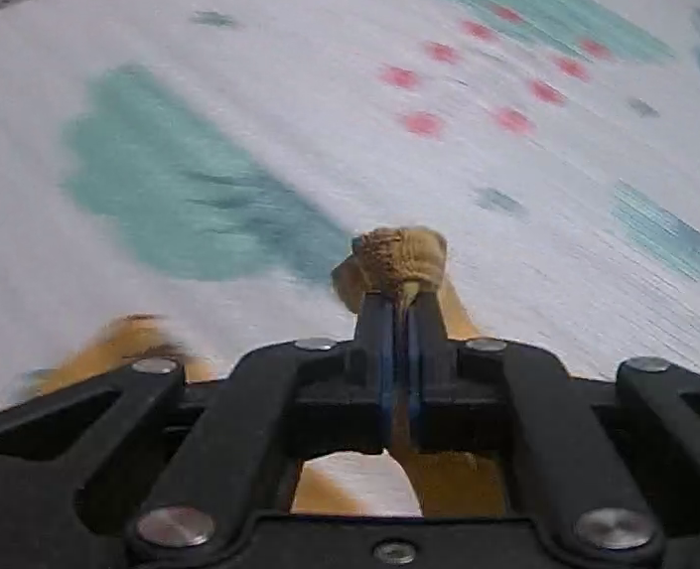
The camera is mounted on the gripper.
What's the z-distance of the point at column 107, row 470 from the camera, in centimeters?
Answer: 7.7 cm
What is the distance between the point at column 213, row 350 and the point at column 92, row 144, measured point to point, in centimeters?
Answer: 13.7 cm
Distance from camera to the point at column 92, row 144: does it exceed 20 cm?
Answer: yep
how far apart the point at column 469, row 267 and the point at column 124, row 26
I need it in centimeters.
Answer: 26.2 cm
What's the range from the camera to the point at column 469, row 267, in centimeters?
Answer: 37.2 cm
